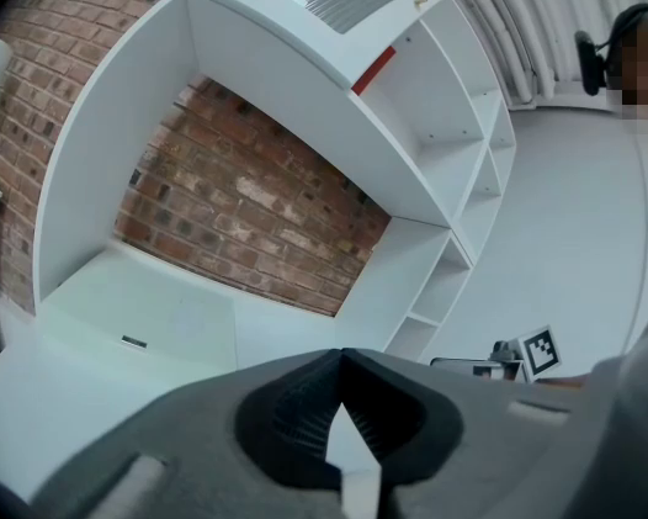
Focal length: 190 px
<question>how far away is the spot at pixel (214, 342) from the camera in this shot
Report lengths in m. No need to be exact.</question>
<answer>0.29 m.</answer>
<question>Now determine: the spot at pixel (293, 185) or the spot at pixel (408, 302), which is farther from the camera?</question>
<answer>The spot at pixel (293, 185).</answer>
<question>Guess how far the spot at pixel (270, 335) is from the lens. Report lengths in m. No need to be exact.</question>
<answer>0.50 m.</answer>
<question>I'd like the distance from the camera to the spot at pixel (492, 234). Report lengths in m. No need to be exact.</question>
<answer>0.80 m.</answer>
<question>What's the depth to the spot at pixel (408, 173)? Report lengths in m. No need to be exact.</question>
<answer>0.32 m.</answer>
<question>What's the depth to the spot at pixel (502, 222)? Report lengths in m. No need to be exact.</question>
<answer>0.77 m.</answer>
